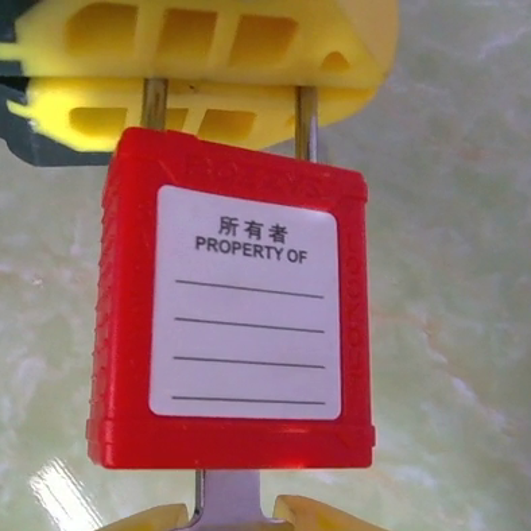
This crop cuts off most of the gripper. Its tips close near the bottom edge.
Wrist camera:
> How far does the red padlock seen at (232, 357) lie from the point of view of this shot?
The red padlock seen at (232, 357) sits 0.070 meters from the camera.
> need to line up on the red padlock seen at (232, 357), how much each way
The sideways and vertical offset from the gripper's axis to the red padlock seen at (232, 357) is 0.000 meters to the right and 0.039 meters up.
